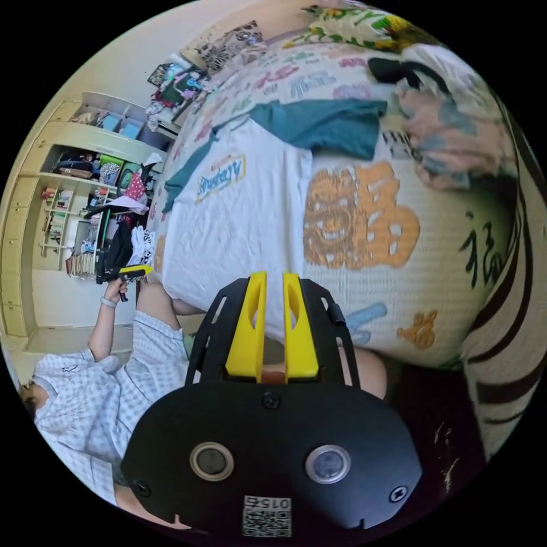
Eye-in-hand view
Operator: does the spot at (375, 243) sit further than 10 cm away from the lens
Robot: yes
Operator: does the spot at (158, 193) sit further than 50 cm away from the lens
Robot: yes
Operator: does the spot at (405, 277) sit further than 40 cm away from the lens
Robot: no
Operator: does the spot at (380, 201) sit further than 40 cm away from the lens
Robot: no
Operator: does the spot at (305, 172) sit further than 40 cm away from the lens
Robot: no
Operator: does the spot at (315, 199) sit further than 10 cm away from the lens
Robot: yes
